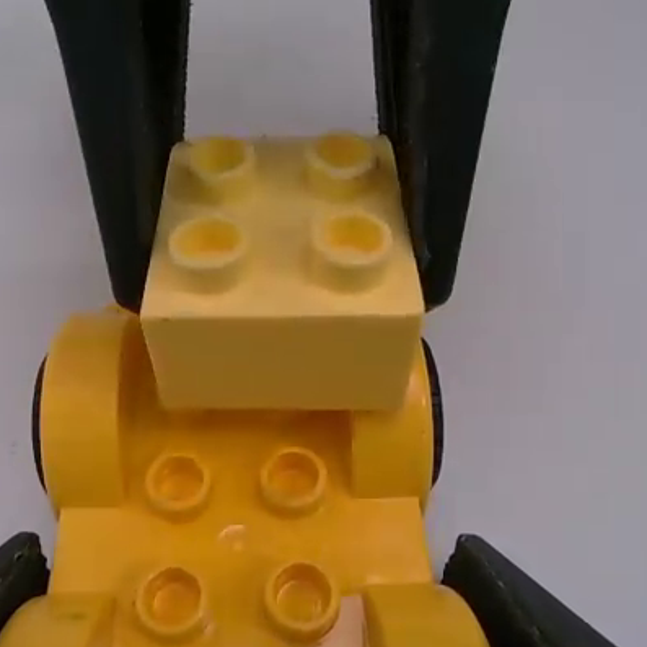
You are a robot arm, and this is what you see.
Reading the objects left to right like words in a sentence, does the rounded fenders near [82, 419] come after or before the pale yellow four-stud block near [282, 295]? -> Before
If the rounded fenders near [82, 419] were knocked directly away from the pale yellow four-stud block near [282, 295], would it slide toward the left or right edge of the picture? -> Left
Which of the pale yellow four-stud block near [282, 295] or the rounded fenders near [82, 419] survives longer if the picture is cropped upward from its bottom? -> The pale yellow four-stud block
